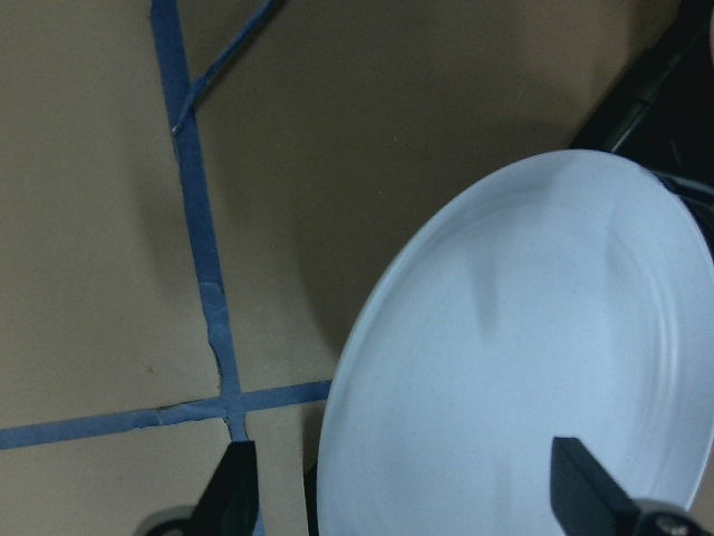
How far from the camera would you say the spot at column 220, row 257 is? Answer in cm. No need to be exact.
About 21 cm.
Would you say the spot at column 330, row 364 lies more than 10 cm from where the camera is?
Yes.
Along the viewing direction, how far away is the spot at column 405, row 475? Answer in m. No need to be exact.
About 0.21 m.
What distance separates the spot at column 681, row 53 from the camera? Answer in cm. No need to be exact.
About 21 cm.
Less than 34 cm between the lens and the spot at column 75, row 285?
Yes.
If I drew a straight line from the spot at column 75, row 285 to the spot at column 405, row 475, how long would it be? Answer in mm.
About 152 mm.
